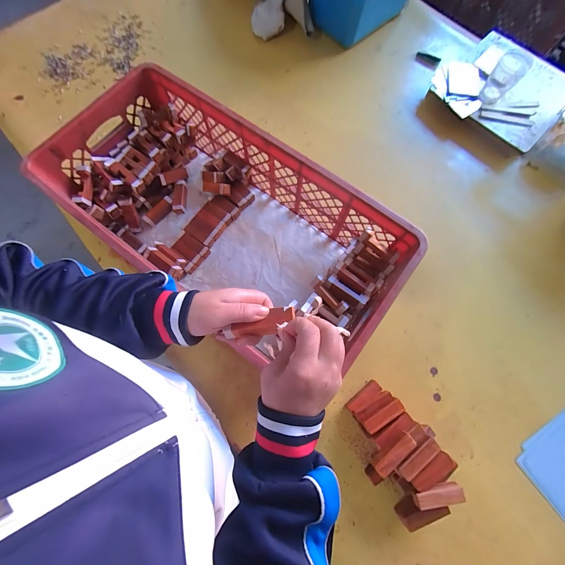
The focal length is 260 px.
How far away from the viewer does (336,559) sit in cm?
44.6

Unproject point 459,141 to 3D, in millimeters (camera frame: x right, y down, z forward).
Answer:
(466, -372, 690)

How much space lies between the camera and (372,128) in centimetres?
68.2

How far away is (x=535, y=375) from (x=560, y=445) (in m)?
0.127

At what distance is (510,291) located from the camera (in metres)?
0.606

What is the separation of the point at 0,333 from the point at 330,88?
0.835 meters

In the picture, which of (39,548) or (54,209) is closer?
(39,548)

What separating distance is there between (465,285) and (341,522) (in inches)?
21.32

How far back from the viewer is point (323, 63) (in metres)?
0.749

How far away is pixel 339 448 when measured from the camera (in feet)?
1.650

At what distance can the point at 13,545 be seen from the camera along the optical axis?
0.126 meters

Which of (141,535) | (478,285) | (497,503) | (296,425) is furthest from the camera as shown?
(478,285)

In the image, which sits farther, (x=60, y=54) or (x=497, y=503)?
(x=60, y=54)

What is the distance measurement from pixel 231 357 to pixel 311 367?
1.160ft

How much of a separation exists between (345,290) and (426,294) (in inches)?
9.67

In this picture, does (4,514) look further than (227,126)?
No

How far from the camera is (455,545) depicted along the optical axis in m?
0.457

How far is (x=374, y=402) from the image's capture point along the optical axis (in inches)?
19.15

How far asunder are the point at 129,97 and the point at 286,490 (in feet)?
2.288

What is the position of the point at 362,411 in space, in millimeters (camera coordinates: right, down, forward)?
(147, 235, 480)

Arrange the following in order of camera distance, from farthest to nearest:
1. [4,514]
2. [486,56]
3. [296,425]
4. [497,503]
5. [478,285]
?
1. [486,56]
2. [478,285]
3. [497,503]
4. [296,425]
5. [4,514]

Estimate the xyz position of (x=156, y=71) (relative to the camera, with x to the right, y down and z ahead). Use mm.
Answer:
(-245, -409, 509)

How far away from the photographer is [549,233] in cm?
64.5
